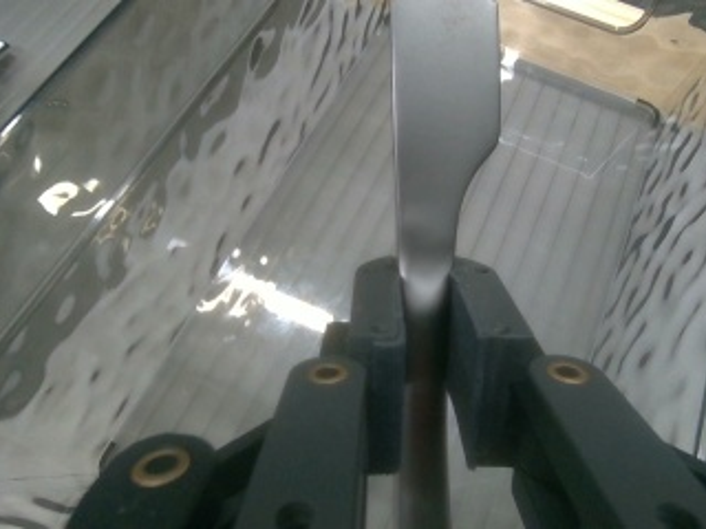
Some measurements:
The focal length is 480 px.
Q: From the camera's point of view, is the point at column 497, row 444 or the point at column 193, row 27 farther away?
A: The point at column 193, row 27
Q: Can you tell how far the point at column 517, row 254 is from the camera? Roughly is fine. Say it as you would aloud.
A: Twenty centimetres
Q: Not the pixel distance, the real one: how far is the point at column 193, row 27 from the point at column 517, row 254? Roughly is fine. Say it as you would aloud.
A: Sixteen centimetres
